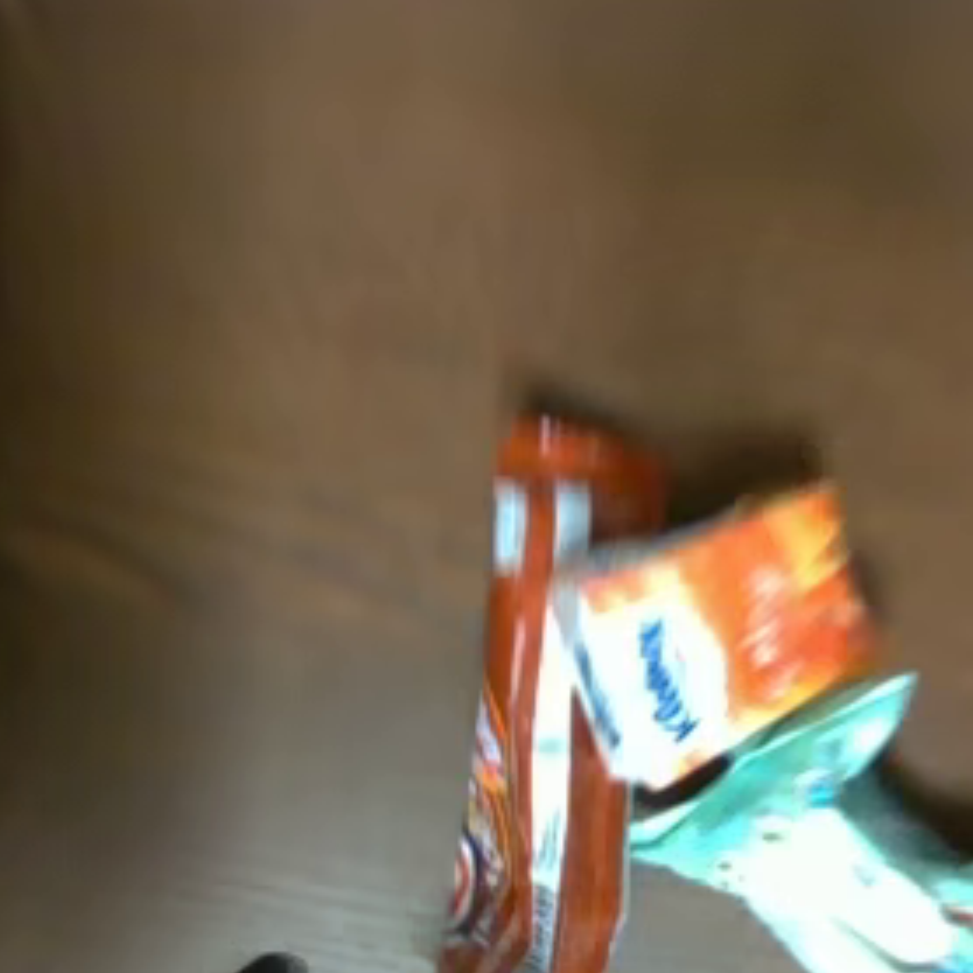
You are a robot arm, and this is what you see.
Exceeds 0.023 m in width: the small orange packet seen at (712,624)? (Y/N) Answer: Y.
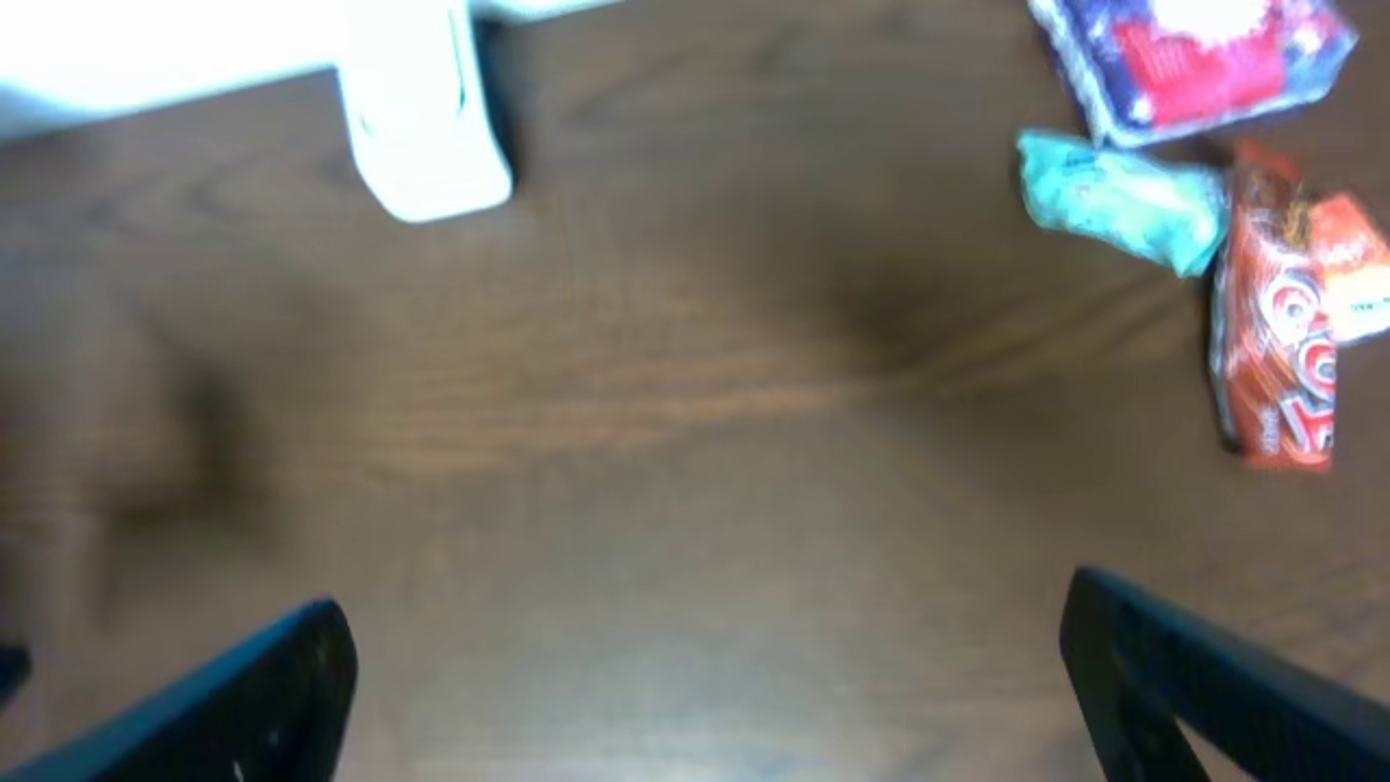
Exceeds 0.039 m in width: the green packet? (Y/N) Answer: Y.
